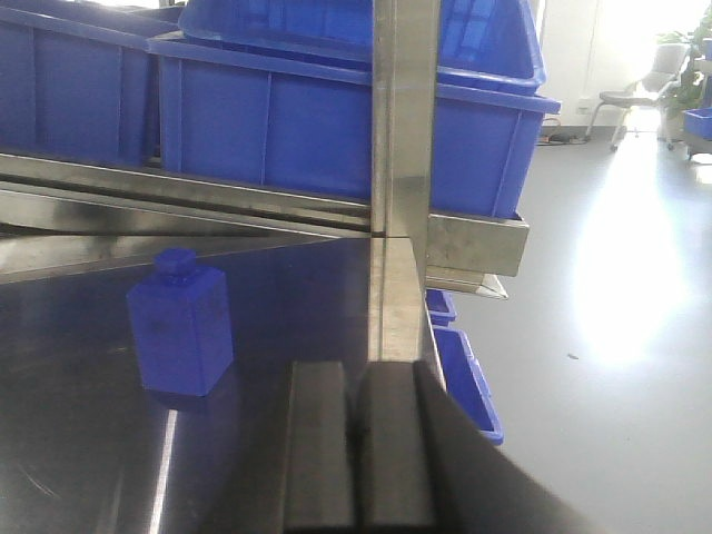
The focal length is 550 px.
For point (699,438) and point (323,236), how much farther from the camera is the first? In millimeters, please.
675 millimetres

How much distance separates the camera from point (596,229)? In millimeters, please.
2482 millimetres

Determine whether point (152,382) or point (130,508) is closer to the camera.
Point (130,508)

